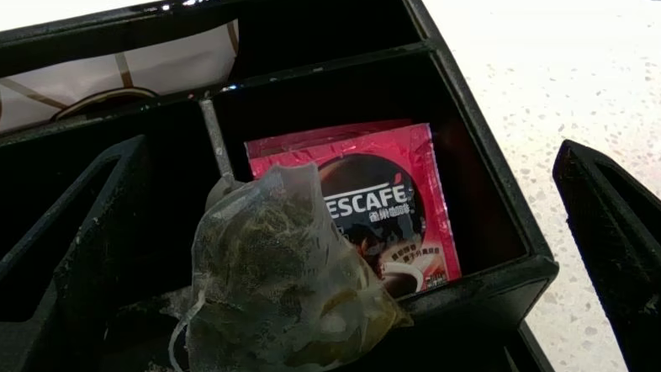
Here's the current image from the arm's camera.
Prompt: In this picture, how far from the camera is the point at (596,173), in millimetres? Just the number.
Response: 107

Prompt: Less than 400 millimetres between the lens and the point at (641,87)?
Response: yes

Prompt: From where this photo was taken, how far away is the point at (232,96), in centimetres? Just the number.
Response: 16.6

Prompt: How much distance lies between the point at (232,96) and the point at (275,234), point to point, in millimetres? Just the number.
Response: 69

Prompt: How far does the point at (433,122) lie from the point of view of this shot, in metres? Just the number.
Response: 0.191

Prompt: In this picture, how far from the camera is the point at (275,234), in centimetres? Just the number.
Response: 11.1

